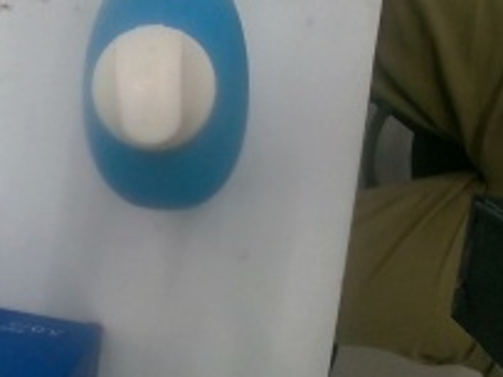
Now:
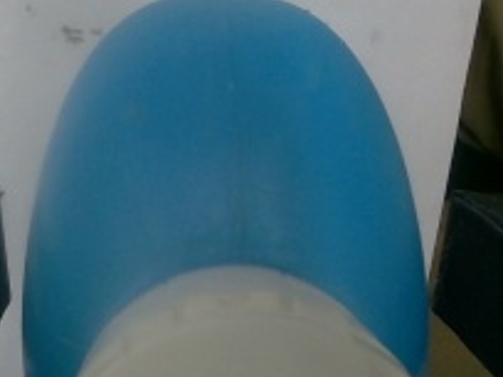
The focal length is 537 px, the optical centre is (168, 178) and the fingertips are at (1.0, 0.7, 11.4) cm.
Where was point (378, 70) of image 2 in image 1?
[312, 44]
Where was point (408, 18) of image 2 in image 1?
[331, 8]
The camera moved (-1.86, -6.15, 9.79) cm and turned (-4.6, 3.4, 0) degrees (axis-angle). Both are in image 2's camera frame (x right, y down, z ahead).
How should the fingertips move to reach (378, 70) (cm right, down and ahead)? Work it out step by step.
Same point in image 1: (312, 44)
Lens distortion: small
Without the rotation = (312, 44) rotated by (4.6, -3.4, 0) degrees = (281, -1)
Parallax in x = 281 − 378 = -97 px
Pixels from centre = 281 − 168 = 113 px
Depth = (focal length × move right − pixels from centre × move ahead) ÷ parallax = (537 × (-1.86) − 113 × 9.79) ÷ (-97) = (-998.82 − 1106.27) ÷ (-97) = -2105.09 ÷ (-97) = 21.7 cm
Right of the camera = (x − centre x) × depth ÷ focal length = (378 − 168) × 21.7 ÷ 537 = 8.5 cm
Down from the camera = (y − centre y) × depth ÷ focal length = (70 − 178) × 21.7 ÷ 537 = -4.4 cm
From the fingertips = (right, down, depth) − fingertips = (8.5, -4.4, 21.7) − (1.0, 0.7, 11.4) = (7.5, -5.1, 10.3) cm
Would the fingertips close on that exact spot? no
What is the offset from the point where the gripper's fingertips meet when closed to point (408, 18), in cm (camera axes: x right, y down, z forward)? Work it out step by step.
Same point in image 1: (331, 8)
Lens distortion: small
Without the rotation = (331, 8) rotated by (4.6, -3.4, 0) degrees = (301, -38)
Parallax in x = 301 − 408 = -107 px
Pixels from centre = 301 − 168 = 133 px
Depth = (focal length × move right − pixels from centre × move ahead) ÷ parallax = (537 × (-1.86) − 133 × 9.79) ÷ (-107) = (-998.82 − 1302.07) ÷ (-107) = -2300.89 ÷ (-107) = 21.5 cm
Right of the camera = (x − centre x) × depth ÷ focal length = (408 − 168) × 21.5 ÷ 537 = 9.6 cm
Down from the camera = (y − centre y) × depth ÷ focal length = (18 − 178) × 21.5 ÷ 537 = -6.4 cm
From the fingertips = (right, down, depth) − fingertips = (9.6, -6.4, 21.5) − (1.0, 0.7, 11.4) = (8.6, -7.1, 10.1) cm
Would the fingertips close on that exact spot? no
